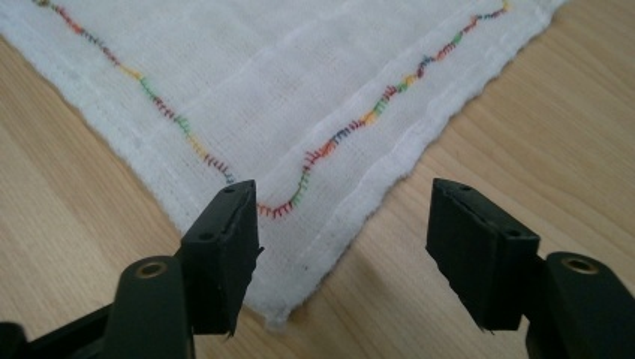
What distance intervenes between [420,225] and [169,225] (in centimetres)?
10.2

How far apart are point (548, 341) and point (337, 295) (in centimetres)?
7.4

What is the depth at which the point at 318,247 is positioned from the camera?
13.0cm

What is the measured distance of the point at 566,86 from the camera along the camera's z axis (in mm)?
189

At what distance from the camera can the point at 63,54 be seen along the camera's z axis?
6.02 inches

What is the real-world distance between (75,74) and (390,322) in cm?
17.4

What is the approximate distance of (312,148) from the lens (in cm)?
14.9

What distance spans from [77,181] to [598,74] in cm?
28.3

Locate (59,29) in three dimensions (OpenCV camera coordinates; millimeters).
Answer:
(-127, -74, 159)

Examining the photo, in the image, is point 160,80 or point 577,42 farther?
point 577,42

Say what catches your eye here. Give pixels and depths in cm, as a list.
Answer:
- cloth (300,83): 16.4 cm

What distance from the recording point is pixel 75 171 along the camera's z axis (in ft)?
0.422

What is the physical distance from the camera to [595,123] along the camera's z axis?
0.179m

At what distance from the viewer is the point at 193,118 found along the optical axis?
14.7 cm

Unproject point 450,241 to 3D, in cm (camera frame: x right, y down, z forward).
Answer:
(3.5, 1.6, 8.5)

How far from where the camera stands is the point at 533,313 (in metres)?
0.065

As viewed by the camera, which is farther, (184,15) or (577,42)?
(577,42)
